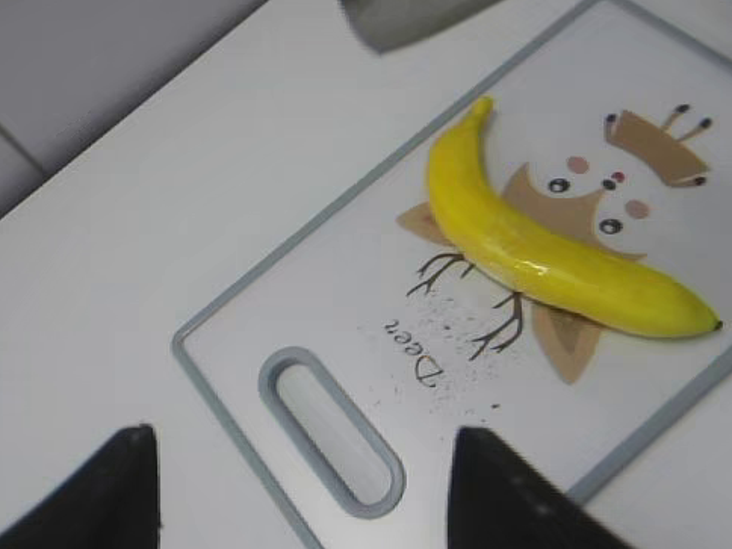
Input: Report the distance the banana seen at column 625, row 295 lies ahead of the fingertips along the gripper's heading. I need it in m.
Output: It's 0.247 meters.
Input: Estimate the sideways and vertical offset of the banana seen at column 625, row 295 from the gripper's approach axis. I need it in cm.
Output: It's 16.4 centimeters right and 6.3 centimeters down.
